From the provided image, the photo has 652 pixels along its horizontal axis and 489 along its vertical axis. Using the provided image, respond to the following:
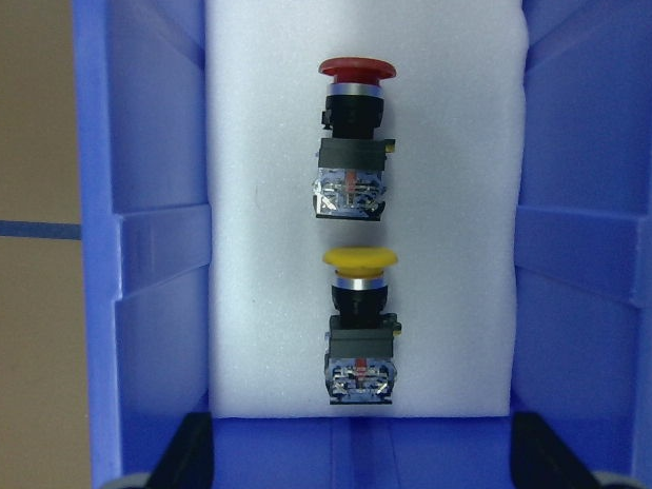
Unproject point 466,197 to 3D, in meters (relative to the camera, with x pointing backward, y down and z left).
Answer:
(-0.267, -0.026, -0.077)

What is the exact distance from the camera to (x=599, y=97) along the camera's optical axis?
0.19 m

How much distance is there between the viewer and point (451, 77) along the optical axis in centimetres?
26.1

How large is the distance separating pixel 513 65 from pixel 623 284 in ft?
0.46

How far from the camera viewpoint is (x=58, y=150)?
0.984 ft

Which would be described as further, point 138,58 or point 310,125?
point 310,125

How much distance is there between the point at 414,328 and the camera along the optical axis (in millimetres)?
275

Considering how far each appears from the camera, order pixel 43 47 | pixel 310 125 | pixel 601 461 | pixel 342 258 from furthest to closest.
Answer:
pixel 43 47 > pixel 310 125 > pixel 342 258 > pixel 601 461

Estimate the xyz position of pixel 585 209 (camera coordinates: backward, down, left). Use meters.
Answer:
(-0.196, -0.014, -0.104)

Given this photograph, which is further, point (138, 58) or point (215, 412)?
point (215, 412)

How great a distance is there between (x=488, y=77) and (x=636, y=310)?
0.15 m

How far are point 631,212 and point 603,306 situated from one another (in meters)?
0.04

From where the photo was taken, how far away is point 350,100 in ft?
0.77

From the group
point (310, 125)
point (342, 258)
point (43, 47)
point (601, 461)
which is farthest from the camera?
point (43, 47)

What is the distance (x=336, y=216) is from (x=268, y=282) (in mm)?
62

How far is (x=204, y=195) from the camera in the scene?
0.27 metres

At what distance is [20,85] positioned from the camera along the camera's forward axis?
0.30m

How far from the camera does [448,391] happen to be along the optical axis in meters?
0.28

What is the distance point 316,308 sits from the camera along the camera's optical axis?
0.28 m

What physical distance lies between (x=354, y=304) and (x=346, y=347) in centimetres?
2.2

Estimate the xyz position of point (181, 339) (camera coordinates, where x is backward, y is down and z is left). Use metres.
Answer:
(-0.234, 0.046, 0.069)

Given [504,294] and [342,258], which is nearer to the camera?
[342,258]

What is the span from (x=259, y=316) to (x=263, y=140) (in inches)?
3.86
